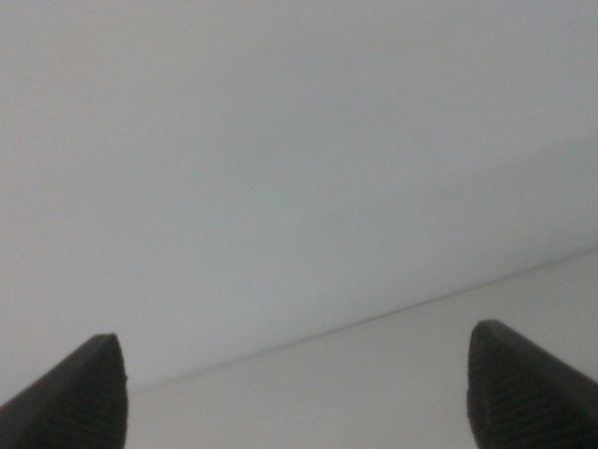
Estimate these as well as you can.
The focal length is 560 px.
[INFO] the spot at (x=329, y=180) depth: 0.629 m
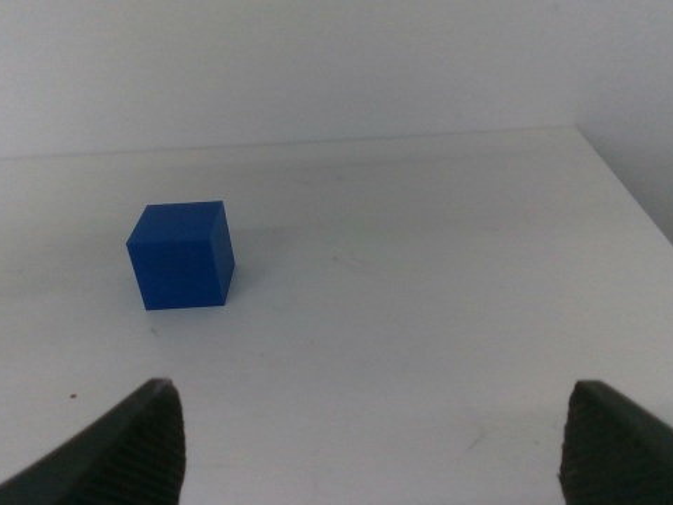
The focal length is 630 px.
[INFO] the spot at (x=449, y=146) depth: 0.609 m
